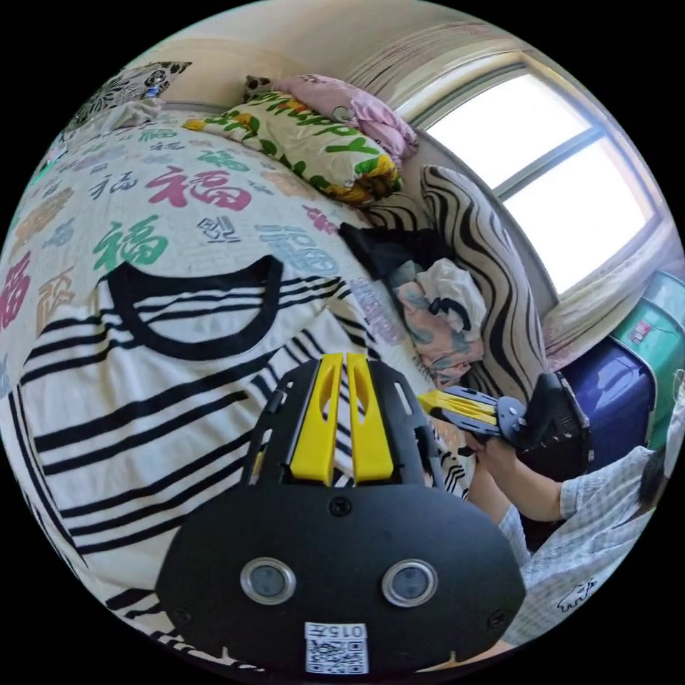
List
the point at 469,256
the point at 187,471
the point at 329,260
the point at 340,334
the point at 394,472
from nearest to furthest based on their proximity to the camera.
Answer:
the point at 394,472, the point at 187,471, the point at 340,334, the point at 329,260, the point at 469,256

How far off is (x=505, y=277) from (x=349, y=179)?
1.884 ft

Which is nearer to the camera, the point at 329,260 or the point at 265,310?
the point at 265,310

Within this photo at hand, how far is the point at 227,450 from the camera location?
141 millimetres

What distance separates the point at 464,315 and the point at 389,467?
0.451 meters

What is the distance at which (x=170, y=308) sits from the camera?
15.1 centimetres

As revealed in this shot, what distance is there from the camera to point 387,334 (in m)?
0.395

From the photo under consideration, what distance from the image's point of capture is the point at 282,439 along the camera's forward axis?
0.069 m

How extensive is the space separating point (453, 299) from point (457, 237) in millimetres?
297

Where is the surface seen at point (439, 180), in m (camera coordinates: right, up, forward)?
(0.345, 0.624, 0.539)

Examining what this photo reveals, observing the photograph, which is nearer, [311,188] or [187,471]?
[187,471]

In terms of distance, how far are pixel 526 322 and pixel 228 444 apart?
696 mm

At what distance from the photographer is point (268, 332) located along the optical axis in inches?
8.76

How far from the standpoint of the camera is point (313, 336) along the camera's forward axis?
0.865ft

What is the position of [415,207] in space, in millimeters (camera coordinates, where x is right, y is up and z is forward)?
(287, 589, 689)

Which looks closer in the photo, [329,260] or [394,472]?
[394,472]

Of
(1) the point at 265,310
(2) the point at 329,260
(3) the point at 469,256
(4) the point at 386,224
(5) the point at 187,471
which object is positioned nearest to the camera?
(5) the point at 187,471

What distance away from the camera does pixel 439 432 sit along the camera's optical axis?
14.37 inches

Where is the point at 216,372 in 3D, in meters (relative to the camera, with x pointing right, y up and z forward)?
(-0.123, -0.022, 0.165)

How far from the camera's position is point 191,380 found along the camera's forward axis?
146mm

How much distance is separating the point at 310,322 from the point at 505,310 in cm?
50.7

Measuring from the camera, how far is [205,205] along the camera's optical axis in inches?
9.01

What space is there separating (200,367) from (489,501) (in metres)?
0.639
